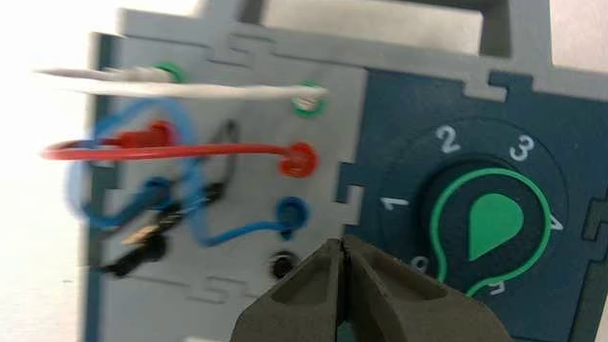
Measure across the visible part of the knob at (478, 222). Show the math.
Real size ≈ 4.3 cm
Edges: (427, 242), (545, 198)
Size in the image = √((545 − 427)² + (242 − 198)²) = 126 px
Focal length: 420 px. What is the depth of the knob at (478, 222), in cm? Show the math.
Depth = focal length × real size ÷ size in the image = 420 × 4.3 ÷ 126 = 14.3 cm
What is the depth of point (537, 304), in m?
0.171
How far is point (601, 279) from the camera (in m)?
0.168
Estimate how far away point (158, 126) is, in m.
0.167
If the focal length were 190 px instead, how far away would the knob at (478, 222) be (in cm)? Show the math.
Depth = focal length × real size ÷ size in the image = 190 × 4.3 ÷ 126 = 6.5 cm
